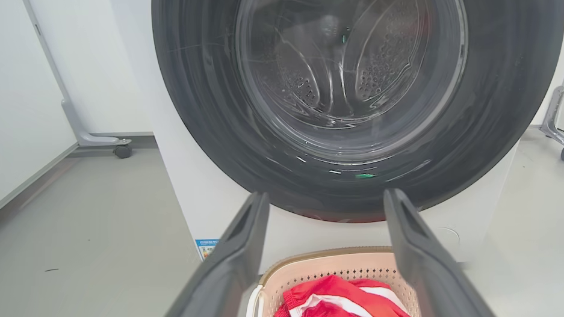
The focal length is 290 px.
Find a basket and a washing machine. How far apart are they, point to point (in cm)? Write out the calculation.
Basket: at (362, 262), depth: about 50.8 cm
Washing machine: at (343, 55), depth: about 41.9 cm
Gap across the image: about 33.0 cm
Depth gap = 50.8 - 41.9 = 8.9 cm
Total distance = sqrt(gap across the image^2 + depth gap^2) = sqrt(33.0^2 + 8.9^2) = 34.2 cm
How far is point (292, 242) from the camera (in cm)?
54.8
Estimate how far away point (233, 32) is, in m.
0.37
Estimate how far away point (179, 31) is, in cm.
33.4
